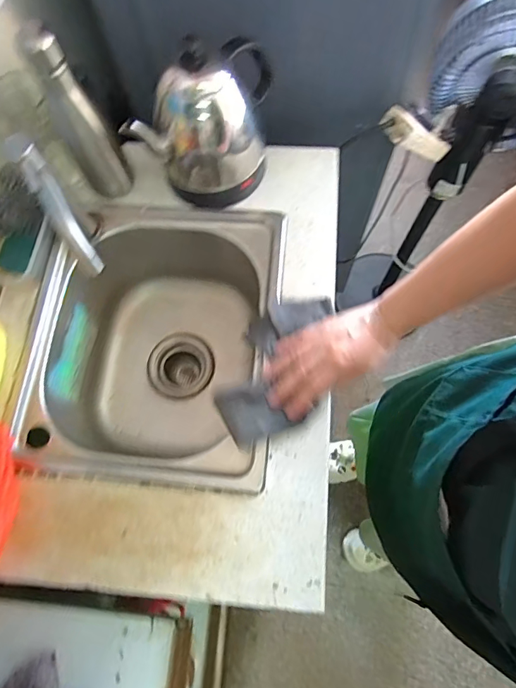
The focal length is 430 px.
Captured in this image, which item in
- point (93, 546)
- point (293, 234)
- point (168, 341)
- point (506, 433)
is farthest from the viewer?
point (168, 341)

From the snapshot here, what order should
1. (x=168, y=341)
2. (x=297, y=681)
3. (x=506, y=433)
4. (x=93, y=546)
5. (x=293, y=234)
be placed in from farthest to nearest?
(x=297, y=681) > (x=168, y=341) > (x=293, y=234) > (x=93, y=546) > (x=506, y=433)

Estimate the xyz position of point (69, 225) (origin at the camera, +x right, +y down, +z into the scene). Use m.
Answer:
(-0.210, -0.132, 0.478)

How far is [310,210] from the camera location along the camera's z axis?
0.61 metres

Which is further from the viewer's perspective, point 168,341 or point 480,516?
point 168,341

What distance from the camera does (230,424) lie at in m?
0.49

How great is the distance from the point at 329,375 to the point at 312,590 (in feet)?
0.75

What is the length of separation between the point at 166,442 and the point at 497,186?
1.63 metres

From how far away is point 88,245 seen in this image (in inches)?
19.08

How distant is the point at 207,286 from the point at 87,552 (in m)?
0.43

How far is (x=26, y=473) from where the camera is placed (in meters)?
0.51

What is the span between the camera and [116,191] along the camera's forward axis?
62.5 centimetres

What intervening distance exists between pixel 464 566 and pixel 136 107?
804 millimetres

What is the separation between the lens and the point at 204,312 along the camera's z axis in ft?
2.41

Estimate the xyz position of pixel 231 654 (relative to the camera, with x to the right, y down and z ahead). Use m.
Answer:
(-0.076, 0.873, 1.208)

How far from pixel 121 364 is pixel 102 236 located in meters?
0.29

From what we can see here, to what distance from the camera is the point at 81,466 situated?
0.50 meters

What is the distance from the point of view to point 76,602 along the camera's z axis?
0.51 metres

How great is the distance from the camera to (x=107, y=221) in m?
0.63

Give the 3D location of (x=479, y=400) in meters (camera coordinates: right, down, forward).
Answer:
(0.255, 0.065, 0.496)

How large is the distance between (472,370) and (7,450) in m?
0.56

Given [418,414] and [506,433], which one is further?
[418,414]

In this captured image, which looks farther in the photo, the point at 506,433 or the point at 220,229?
the point at 220,229
